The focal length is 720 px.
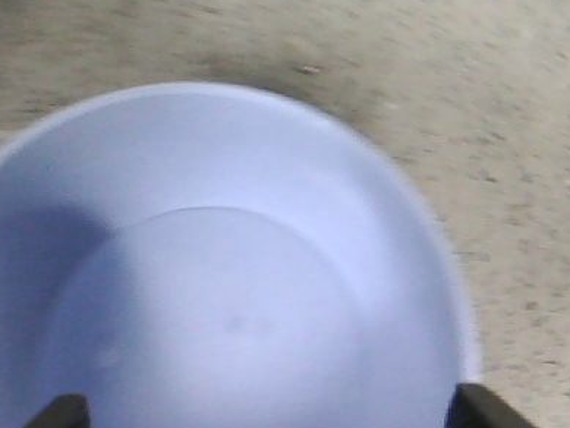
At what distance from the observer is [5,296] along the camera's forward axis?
0.217 metres

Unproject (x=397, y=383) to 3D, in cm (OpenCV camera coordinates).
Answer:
(3.3, 5.0, 21.0)

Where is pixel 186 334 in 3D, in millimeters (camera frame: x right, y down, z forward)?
(-33, 41, 239)

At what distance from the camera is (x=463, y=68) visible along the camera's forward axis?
272 millimetres

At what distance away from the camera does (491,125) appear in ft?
0.873

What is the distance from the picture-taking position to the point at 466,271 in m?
0.254

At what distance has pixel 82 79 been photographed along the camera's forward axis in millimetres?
271

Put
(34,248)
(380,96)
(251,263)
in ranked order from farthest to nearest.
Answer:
(380,96)
(251,263)
(34,248)

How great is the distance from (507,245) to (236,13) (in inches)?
5.24

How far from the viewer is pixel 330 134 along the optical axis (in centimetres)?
19.2

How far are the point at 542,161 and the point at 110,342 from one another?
0.165 metres

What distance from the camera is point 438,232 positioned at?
18.4 centimetres

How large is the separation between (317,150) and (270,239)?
0.163ft

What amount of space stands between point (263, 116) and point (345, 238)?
0.051 m

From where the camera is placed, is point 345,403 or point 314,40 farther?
point 314,40

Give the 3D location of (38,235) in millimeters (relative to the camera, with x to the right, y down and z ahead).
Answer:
(-75, 7, 219)

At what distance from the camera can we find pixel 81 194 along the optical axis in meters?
0.222

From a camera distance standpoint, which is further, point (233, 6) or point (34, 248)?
point (233, 6)

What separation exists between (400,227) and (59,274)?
0.377ft

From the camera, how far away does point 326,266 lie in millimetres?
239

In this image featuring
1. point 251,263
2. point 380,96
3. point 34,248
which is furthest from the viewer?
point 380,96

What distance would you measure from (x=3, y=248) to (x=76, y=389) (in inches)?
2.18

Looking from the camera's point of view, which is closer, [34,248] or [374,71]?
[34,248]
